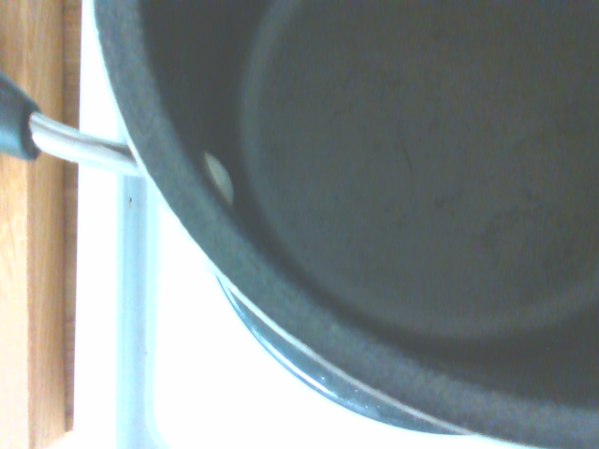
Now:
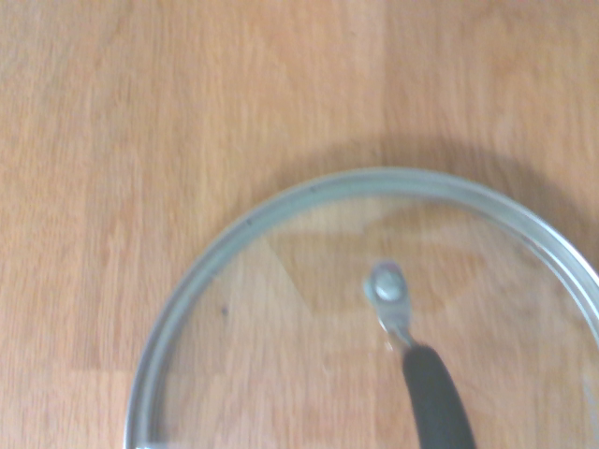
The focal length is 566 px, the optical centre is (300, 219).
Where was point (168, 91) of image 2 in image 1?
out of view
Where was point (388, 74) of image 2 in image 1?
out of view
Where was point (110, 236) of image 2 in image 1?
out of view
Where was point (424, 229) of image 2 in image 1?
out of view
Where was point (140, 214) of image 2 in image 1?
out of view
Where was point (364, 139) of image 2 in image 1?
out of view
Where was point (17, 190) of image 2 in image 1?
out of view
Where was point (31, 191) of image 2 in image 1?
out of view
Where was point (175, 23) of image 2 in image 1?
out of view
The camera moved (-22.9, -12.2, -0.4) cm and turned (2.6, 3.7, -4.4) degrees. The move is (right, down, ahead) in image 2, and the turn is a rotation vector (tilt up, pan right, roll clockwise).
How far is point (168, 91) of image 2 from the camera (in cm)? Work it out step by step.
In image 1: out of view, so can't triangulate
Depth by eye ≈ 20.1 cm
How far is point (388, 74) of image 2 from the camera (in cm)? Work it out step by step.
In image 1: out of view, so can't triangulate
Depth by eye ≈ 20.2 cm
